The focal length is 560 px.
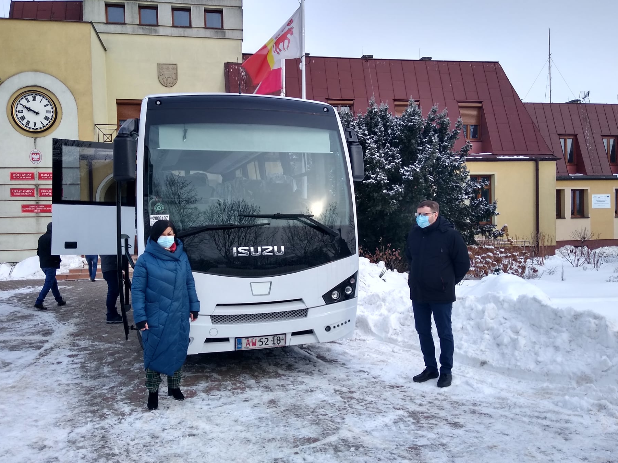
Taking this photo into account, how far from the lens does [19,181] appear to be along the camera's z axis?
19.7 meters

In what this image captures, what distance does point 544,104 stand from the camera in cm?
3026

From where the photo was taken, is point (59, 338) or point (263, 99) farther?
point (59, 338)

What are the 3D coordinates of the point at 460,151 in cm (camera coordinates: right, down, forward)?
(408, -215, 1525)

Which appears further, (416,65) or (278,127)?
(416,65)

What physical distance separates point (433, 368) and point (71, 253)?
4786mm

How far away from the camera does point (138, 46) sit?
2337cm

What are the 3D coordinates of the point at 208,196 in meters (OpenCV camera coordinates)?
(-1.04, -0.36, 5.77)

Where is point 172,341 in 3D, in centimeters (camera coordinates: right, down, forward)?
(-121, 98, 494)

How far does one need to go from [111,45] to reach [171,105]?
19.5 meters

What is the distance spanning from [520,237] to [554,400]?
21555mm

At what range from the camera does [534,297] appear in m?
6.55

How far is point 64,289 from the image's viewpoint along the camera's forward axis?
48.2 feet

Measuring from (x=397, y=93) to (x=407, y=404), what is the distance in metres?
22.3

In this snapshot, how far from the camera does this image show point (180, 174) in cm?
580

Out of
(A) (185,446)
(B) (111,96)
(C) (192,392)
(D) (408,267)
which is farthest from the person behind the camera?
(B) (111,96)

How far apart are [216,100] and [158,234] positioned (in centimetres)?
197

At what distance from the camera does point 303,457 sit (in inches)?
154

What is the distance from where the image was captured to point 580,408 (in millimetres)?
4859

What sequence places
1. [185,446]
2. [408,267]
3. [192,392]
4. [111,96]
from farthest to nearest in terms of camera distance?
[111,96]
[408,267]
[192,392]
[185,446]

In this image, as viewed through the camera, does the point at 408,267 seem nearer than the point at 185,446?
No

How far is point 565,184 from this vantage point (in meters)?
28.7

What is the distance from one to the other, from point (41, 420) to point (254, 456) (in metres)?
2.06
